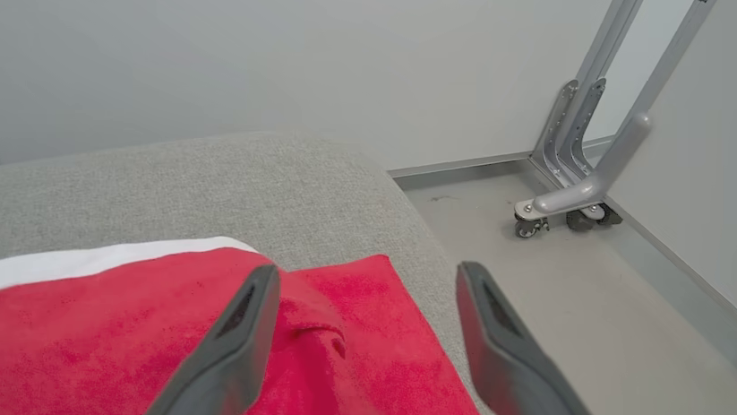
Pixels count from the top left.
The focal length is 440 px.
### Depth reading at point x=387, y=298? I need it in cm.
24.3 centimetres.

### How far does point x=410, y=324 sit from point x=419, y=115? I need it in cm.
59.0 centimetres.

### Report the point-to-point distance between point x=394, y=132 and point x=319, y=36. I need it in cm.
23.8 centimetres.

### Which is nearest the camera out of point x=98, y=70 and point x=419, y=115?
Point x=98, y=70.

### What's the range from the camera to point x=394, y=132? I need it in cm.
79.0 centimetres.

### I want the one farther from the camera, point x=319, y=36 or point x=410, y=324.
Point x=319, y=36.

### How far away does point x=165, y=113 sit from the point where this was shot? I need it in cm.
61.3 centimetres.

